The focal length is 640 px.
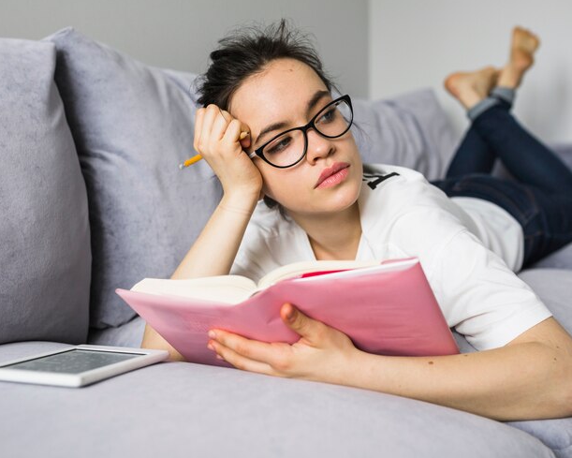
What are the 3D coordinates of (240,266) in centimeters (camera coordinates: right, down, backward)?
(-9, 7, -123)

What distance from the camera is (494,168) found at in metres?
2.29

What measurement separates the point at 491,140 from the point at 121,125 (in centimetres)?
126

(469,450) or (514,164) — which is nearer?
(469,450)

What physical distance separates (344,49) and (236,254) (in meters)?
1.77

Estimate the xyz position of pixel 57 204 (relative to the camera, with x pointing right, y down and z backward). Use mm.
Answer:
(-387, -41, -1092)

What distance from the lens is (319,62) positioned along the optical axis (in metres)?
1.31

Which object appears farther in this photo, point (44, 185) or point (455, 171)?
point (455, 171)

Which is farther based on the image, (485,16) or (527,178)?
(485,16)

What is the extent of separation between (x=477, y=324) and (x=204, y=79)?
0.72 metres

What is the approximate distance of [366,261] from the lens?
697 millimetres

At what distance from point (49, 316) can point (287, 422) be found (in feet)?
1.98

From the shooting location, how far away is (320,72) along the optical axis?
4.17ft

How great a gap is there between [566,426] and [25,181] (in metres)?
0.87

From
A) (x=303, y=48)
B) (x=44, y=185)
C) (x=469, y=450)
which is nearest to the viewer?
(x=469, y=450)

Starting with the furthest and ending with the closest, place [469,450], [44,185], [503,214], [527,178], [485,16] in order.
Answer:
1. [485,16]
2. [527,178]
3. [503,214]
4. [44,185]
5. [469,450]

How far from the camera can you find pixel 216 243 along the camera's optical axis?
1122 mm

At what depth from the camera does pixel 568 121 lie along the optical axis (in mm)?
2499

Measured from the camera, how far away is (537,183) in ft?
6.49

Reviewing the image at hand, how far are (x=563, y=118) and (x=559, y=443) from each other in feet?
6.54

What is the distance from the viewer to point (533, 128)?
2614mm

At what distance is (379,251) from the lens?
3.71ft

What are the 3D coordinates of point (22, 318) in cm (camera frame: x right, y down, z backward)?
(-43, 15, -105)
